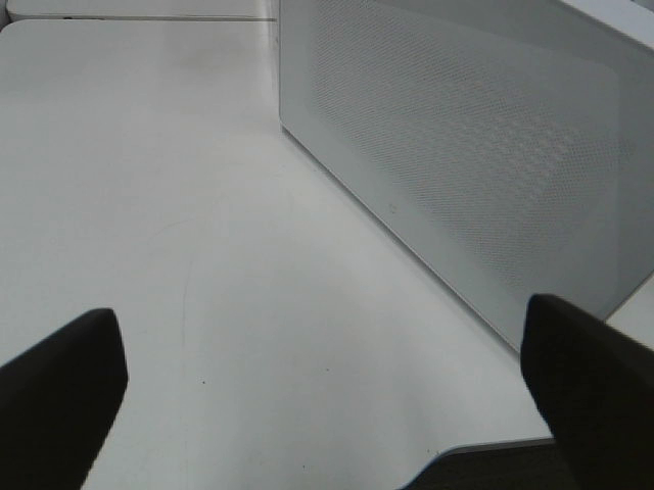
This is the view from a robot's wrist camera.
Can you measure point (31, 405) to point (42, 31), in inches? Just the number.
27.0
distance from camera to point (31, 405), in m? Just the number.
0.086
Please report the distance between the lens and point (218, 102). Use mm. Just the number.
570
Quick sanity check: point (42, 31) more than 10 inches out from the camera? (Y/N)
Y.
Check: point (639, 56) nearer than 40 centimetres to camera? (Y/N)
Y.
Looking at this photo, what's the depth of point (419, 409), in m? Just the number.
0.362
